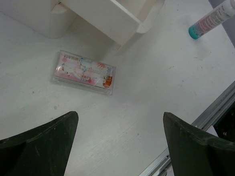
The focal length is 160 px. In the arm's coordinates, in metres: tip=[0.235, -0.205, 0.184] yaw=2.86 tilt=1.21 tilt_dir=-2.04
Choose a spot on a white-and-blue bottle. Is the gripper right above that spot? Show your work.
White-and-blue bottle: at (214, 18)
Going straight down, the gripper lands at: (82, 129)
Error right in the picture ≈ 0.303 m
Error up in the picture ≈ 0.298 m
Picture right, in the arm's axes = (cos(yaw), sin(yaw)) = (cos(2.86), sin(2.86)) = (-0.961, 0.278)
Picture up, in the arm's axes = (-sin(yaw), cos(yaw)) = (-0.278, -0.961)
Move = error right · picture right + error up · picture up = 0.303 · (-0.961, 0.278) + 0.298 · (-0.278, -0.961) = (-0.374, -0.202) m
New position = tip + move = (0.235, -0.205) + (-0.374, -0.202) = (-0.139, -0.407) m
Distance to move = √((-0.374)² + (-0.202)²) = 0.425 m
Lined up (within 0.02 m)? 0.425 ≥ 0.02, so no
